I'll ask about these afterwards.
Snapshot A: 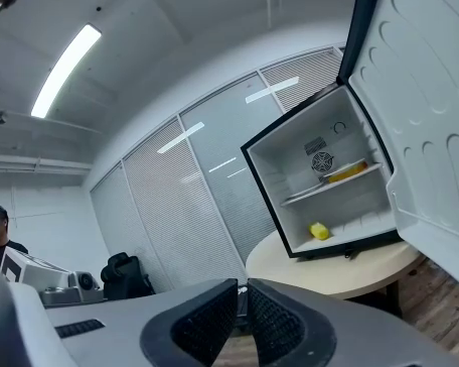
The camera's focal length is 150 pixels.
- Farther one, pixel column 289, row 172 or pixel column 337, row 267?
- pixel column 289, row 172
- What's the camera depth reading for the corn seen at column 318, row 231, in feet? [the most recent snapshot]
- 1.4 ft
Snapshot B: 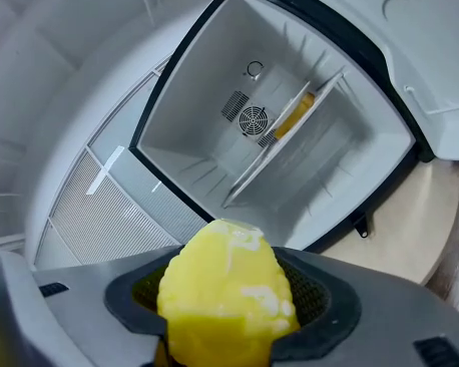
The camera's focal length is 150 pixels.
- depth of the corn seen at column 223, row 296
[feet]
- 0.2 ft
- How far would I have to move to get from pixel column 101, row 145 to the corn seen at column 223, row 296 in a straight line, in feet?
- 6.0 ft
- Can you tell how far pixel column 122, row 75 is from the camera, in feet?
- 4.2 ft
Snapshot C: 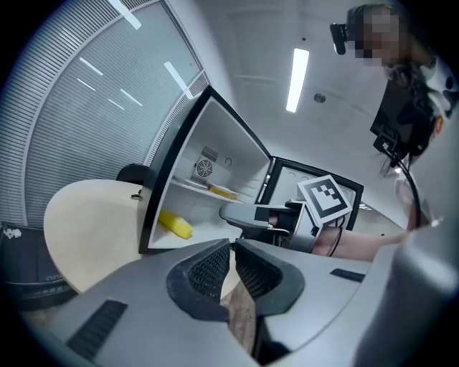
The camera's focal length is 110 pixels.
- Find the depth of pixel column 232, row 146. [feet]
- 1.5 ft
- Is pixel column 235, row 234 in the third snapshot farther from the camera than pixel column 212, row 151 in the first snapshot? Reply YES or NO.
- NO
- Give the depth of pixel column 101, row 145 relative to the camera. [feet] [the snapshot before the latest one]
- 4.1 ft
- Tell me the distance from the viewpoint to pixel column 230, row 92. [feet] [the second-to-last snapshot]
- 1.3 ft
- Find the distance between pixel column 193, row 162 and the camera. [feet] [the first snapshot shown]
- 5.7 ft
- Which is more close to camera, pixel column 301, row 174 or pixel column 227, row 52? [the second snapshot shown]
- pixel column 227, row 52
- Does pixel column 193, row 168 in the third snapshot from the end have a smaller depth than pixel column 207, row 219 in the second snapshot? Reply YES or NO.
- NO
